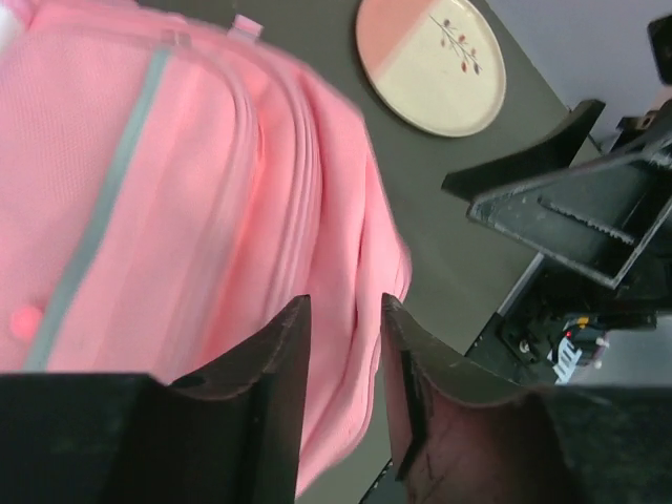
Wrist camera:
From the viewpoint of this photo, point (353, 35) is 46.1 centimeters away.
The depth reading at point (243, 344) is 9.7 centimeters.
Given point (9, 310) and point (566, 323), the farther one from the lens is point (566, 323).
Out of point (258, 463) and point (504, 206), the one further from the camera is point (504, 206).
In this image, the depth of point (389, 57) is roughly 46.7 centimeters.
